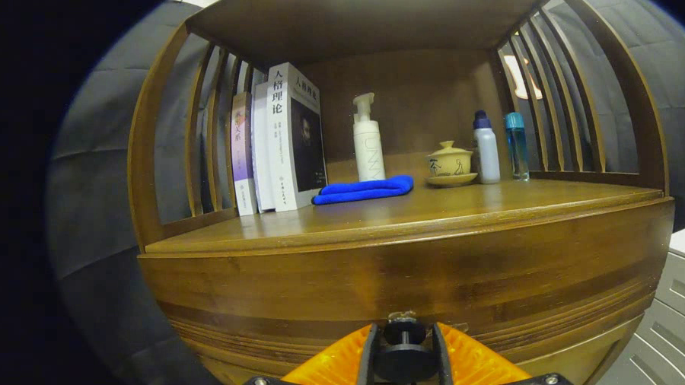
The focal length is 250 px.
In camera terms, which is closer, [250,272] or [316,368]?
[316,368]

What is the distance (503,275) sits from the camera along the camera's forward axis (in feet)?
0.380

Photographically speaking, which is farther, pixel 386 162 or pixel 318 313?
pixel 386 162

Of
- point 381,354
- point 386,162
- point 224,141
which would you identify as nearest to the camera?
point 381,354

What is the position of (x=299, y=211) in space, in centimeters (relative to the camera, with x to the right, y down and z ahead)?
(-5.6, 2.7, 31.5)

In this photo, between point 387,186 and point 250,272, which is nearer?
point 250,272

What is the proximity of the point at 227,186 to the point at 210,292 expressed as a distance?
25.2 centimetres

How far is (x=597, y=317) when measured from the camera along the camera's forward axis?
3.46 inches

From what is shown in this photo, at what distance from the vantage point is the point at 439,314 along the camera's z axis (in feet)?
0.418

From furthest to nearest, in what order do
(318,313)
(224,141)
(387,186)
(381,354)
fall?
(224,141) > (387,186) > (318,313) > (381,354)

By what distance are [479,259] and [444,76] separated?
1.586 feet

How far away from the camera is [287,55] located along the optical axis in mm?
449

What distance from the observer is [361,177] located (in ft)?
1.311

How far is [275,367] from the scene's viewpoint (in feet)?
0.506

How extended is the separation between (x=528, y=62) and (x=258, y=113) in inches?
18.67

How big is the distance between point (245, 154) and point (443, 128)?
371mm

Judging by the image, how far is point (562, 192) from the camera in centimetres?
15.6

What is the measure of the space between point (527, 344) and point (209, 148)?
456 millimetres

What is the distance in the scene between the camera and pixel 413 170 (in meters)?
0.478

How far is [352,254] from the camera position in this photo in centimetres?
14.2

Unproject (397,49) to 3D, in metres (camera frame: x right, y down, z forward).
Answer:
(0.093, -0.370, 0.458)

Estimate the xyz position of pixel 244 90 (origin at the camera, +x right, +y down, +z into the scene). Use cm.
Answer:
(-20.3, -22.8, 42.4)

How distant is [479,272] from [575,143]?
11.31 inches
